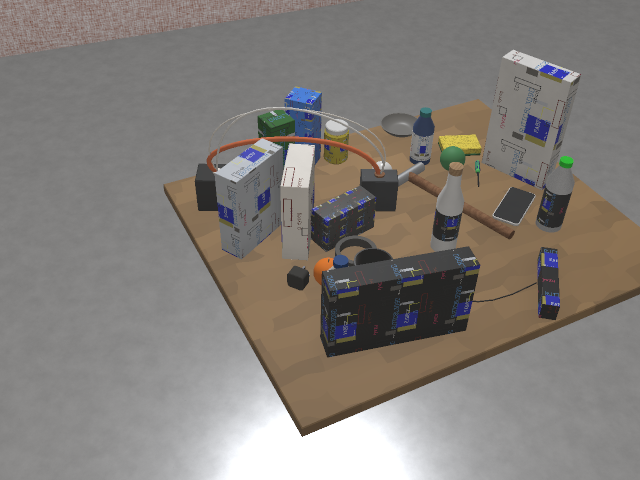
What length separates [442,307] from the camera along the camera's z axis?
147.8cm

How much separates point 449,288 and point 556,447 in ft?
3.471

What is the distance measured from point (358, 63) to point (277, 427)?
7.685 ft

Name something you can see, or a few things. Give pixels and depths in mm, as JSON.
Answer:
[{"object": "jar", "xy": [336, 135], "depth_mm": 1922}, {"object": "sponge", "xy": [461, 142], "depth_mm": 2031}]

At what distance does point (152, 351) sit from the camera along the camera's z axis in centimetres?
248.8

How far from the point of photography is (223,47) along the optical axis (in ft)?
13.531

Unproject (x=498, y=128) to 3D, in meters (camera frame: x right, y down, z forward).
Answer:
(0.460, -0.287, 1.908)

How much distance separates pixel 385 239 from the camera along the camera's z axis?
1.762m

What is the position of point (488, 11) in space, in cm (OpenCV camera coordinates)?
(103.1, -139.9, 453.1)

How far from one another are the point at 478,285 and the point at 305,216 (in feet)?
1.364

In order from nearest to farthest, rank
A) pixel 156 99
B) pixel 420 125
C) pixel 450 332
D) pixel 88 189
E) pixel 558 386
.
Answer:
pixel 450 332, pixel 420 125, pixel 558 386, pixel 88 189, pixel 156 99

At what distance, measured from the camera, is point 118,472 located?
214.9 cm

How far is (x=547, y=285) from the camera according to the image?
159.3 cm

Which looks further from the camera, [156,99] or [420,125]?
[156,99]

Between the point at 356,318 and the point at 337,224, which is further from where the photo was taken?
the point at 337,224

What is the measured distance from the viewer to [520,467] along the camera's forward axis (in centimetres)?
218.2

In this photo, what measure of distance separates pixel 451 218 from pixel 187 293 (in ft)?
4.330

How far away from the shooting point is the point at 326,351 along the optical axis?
1.485 m
